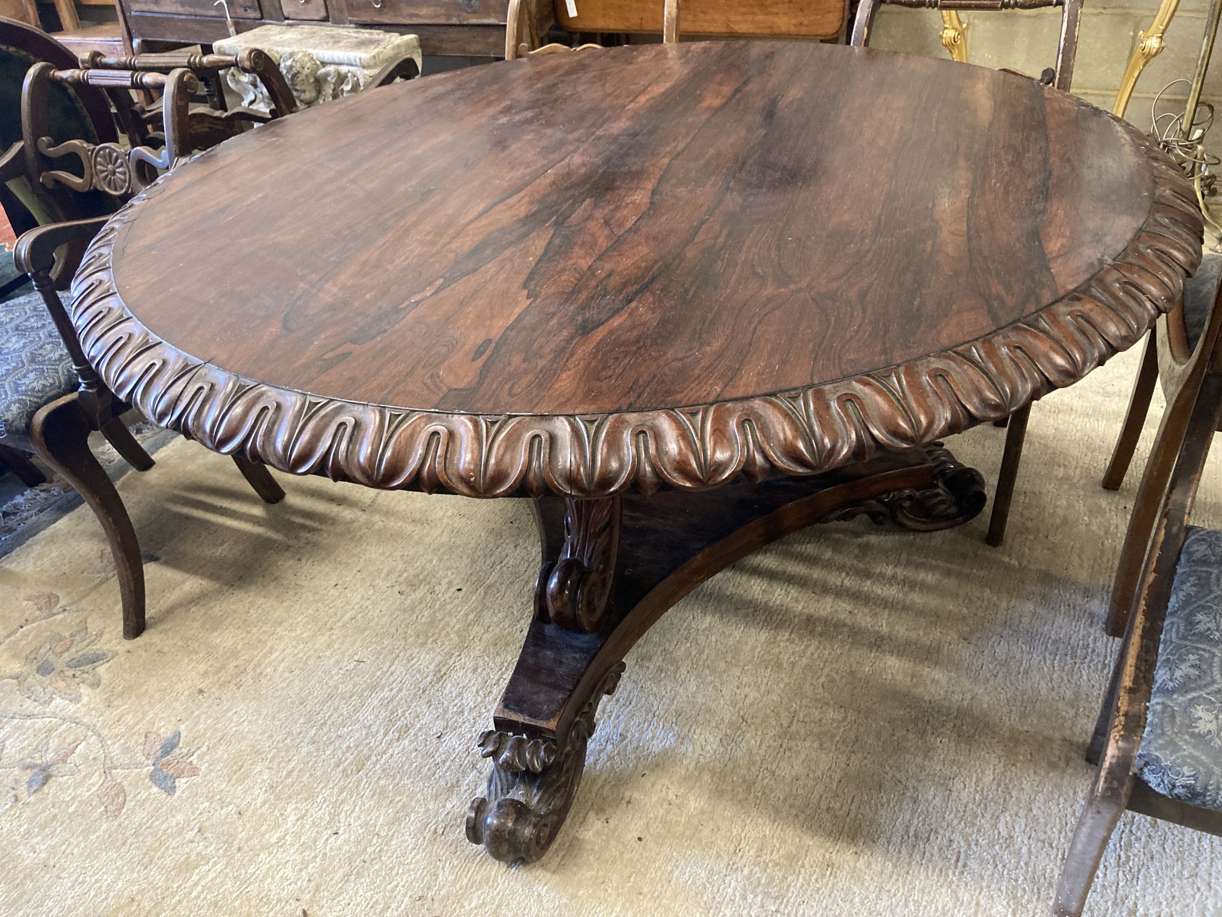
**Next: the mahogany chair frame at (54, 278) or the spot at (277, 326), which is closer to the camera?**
spot at (277, 326)

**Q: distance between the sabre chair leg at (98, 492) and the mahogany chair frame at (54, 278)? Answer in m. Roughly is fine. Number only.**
0.3

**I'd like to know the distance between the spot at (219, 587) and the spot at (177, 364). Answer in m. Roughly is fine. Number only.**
0.8

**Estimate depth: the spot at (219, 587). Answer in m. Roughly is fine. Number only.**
1.8

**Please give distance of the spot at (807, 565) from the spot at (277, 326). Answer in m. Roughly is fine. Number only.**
1.0

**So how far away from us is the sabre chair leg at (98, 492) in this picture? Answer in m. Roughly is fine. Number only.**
1.6

